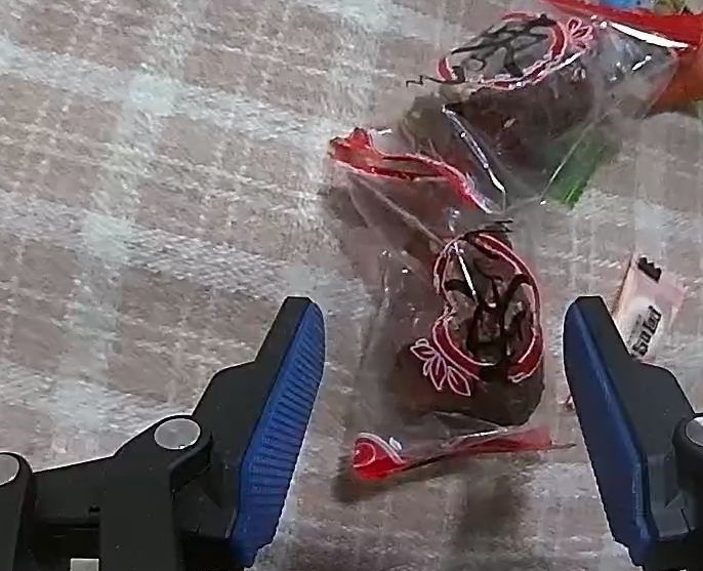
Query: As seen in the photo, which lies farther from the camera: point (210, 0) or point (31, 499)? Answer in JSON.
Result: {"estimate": "point (210, 0)"}
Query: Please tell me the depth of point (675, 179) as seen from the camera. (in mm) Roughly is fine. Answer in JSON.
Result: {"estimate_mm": 179}
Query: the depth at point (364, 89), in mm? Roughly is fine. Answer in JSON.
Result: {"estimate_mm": 161}
